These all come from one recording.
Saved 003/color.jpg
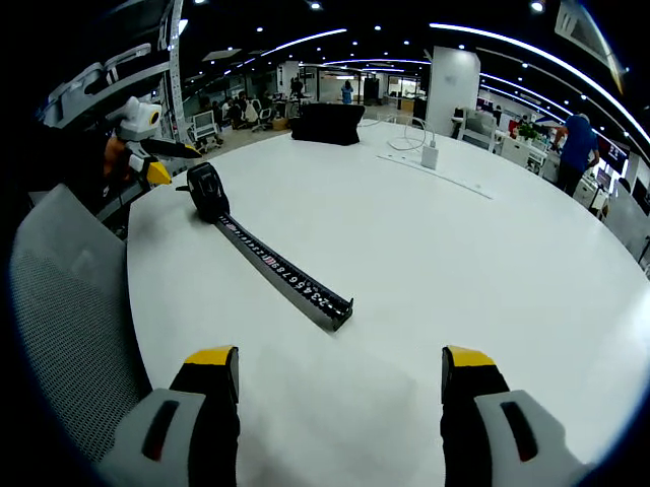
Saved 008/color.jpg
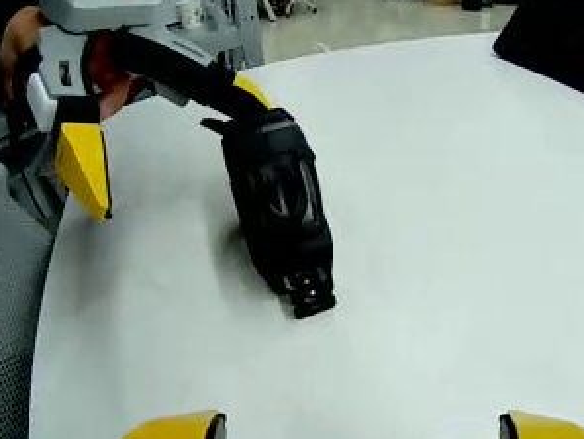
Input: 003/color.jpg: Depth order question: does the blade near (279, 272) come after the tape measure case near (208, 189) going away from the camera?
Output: No.
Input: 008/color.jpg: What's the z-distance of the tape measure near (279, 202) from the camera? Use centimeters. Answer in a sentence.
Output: The tape measure near (279, 202) sits 20.9cm from the camera.
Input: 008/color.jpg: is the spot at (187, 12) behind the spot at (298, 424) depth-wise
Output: Yes.
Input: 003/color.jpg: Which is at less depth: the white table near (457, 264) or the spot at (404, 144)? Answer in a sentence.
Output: Of the two, the white table near (457, 264) and the spot at (404, 144), the one nearest the camera is the white table near (457, 264).
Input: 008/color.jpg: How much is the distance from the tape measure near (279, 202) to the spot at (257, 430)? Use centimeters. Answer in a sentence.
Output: Taking depth into account, the tape measure near (279, 202) and the spot at (257, 430) are 11.1cm apart.
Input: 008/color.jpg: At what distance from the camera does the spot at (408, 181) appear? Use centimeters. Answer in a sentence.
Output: The picture puts the spot at (408, 181) at a depth of 30.4cm.
